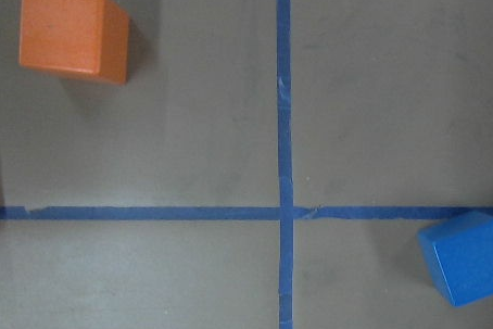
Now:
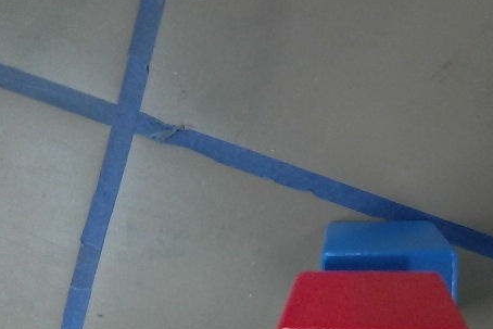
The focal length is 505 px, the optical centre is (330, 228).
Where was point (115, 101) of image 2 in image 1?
[278, 205]
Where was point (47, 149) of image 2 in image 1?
[246, 246]
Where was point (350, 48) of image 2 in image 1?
[398, 133]
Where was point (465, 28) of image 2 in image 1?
[455, 102]
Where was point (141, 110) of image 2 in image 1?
[294, 205]
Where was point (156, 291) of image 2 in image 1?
[331, 307]
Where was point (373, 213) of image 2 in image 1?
[440, 217]
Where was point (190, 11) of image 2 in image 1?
[306, 143]
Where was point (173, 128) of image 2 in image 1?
[314, 209]
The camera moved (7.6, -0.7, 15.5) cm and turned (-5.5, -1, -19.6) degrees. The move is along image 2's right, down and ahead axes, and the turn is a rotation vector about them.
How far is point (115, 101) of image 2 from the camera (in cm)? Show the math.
Match in image 1: (278, 205)
Lens distortion: small
With the camera's turn undone = (278, 205) rotated by (5.5, 1, 19.6) degrees = (305, 142)
Disparity in x = 305 - 115 = 190 px
Pixels from centre = 305 - 330 = -25 px
Depth = (focal length × move right - pixels from centre × move ahead) / disparity = (505 × 7.6 - (-25) × 15.5) / 190 = (3838 - (-387.5)) / 190 = 4225.5 / 190 = 22.2 cm
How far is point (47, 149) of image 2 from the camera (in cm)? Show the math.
Match in image 1: (246, 246)
Lens distortion: small
With the camera's turn undone = (246, 246) rotated by (5.5, 1, 19.6) degrees = (262, 171)
Disparity in x = 262 - 47 = 215 px
Pixels from centre = 262 - 330 = -68 px
Depth = (focal length × move right - pixels from centre × move ahead) / disparity = (505 × 7.6 - (-68) × 15.5) / 215 = (3838 - (-1054)) / 215 = 4892 / 215 = 22.8 cm
